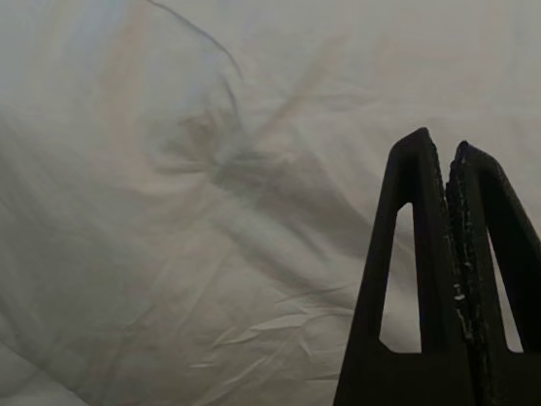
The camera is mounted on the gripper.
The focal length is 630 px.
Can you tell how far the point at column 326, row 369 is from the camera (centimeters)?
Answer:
~39.9 cm
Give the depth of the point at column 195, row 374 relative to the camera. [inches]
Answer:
~16.7 in
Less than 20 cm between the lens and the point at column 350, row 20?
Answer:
No
